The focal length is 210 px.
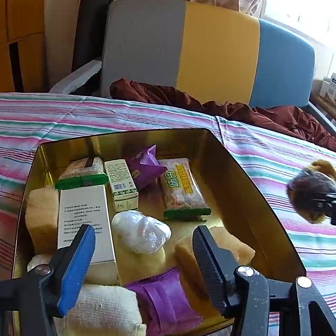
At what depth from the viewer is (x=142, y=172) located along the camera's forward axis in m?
0.286

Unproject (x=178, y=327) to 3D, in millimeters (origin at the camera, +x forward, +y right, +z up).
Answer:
(144, 13, -135)

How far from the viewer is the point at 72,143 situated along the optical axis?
290 mm

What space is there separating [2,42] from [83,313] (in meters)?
1.164

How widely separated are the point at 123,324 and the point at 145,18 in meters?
1.090

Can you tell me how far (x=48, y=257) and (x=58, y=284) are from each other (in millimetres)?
124

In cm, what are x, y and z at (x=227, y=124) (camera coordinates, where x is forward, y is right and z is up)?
(49.8, 14.7, 10.5)

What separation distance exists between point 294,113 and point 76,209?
0.783m

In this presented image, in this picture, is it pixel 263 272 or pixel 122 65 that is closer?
pixel 263 272

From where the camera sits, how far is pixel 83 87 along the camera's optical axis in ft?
3.002

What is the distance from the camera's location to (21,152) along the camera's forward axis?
32.4cm

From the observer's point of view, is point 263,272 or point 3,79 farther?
point 3,79

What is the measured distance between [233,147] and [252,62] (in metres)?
0.708

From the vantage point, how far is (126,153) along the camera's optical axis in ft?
1.103

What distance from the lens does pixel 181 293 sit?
162 mm

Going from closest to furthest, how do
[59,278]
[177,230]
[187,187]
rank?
[59,278]
[177,230]
[187,187]

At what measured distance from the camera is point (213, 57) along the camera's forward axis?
89.0 cm

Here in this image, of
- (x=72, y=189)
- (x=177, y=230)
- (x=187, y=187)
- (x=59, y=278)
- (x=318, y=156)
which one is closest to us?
(x=59, y=278)

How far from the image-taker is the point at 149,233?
0.199 m

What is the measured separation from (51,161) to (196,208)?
227 mm

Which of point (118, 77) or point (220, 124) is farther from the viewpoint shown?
point (118, 77)

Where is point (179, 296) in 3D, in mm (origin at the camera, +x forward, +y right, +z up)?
(159, 12, -110)

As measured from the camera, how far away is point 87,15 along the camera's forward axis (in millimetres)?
845
